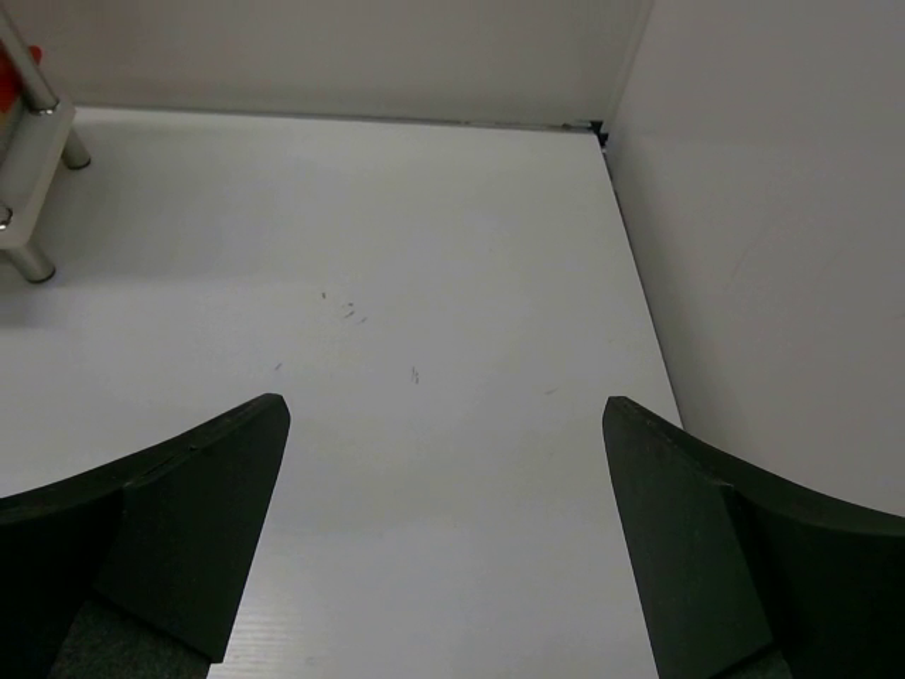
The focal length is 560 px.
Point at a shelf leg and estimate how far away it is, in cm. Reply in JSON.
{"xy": [26, 258], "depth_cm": 48.4}
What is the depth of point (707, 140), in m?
0.514
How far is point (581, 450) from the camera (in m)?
0.467
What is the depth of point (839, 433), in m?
0.359
